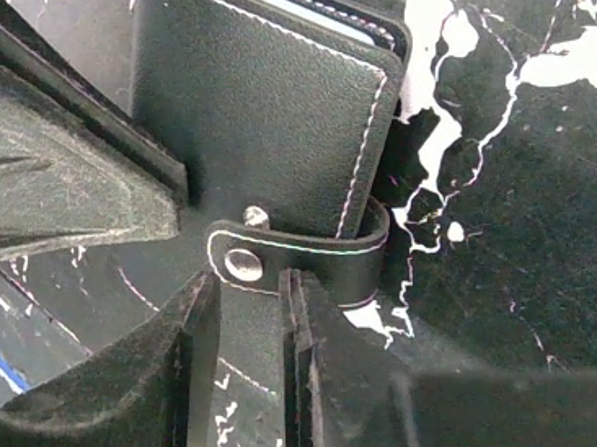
<question>Could you estimate how far the small strap is from the camera? No need to be exact. Reply in plain English.</question>
<answer>In this image, the depth of the small strap is roughly 15 centimeters.</answer>
